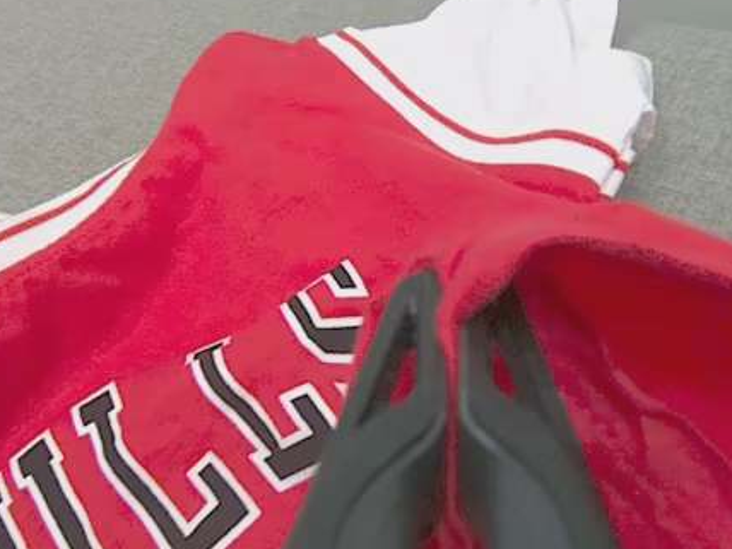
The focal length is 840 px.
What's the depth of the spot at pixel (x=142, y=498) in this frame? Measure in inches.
8 inches
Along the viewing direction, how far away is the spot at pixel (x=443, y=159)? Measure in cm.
24 centimeters
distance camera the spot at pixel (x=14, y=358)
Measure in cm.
23 centimeters
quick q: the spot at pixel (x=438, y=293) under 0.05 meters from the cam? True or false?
false
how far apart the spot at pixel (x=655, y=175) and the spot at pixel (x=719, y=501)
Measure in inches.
5 inches
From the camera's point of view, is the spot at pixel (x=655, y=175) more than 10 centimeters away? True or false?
true
